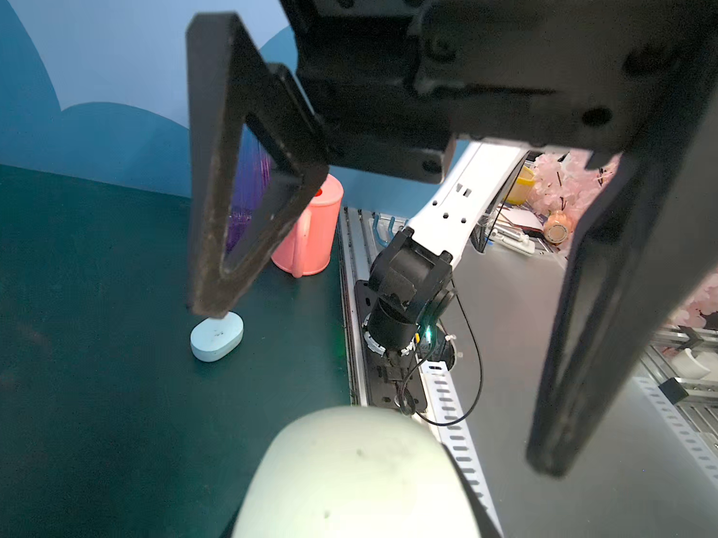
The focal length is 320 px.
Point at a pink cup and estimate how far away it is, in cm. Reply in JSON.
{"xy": [303, 253], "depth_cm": 46.0}
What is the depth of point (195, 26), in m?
0.08
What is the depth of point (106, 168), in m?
0.56
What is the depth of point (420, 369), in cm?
42.6
